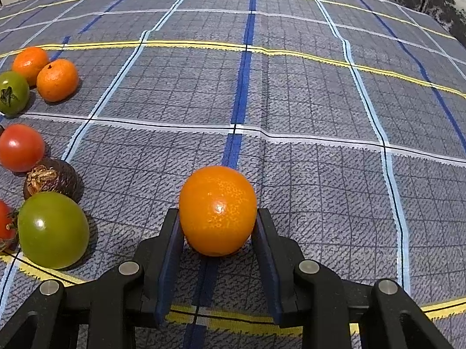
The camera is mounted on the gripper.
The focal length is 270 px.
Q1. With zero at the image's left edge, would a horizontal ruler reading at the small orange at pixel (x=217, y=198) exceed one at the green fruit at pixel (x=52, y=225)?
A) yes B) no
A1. A

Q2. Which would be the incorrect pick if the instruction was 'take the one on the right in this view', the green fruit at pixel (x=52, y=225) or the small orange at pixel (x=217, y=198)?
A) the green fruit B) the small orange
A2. A

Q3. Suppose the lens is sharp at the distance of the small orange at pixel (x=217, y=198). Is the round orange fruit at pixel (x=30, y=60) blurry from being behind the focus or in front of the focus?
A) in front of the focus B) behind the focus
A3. B

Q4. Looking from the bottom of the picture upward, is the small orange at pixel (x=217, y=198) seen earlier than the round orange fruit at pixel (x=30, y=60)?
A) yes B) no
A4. A

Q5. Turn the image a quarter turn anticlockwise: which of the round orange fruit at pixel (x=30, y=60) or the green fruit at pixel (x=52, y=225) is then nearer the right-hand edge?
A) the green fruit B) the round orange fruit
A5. A

